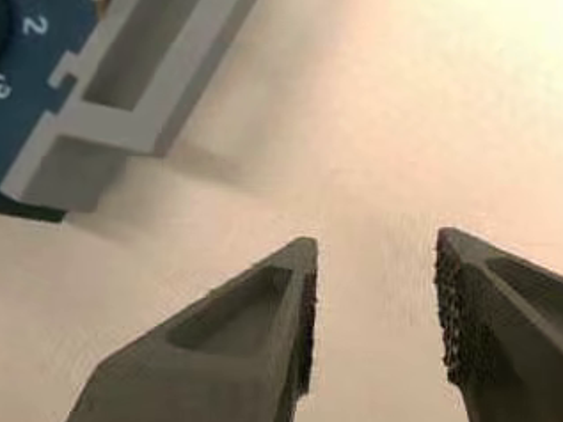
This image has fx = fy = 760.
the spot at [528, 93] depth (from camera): 14.5 in
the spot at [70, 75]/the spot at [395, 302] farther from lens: The spot at [395, 302]
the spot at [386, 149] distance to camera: 14.8 in
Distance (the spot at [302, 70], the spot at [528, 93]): 4.5 in
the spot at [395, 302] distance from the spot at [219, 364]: 11.5 in
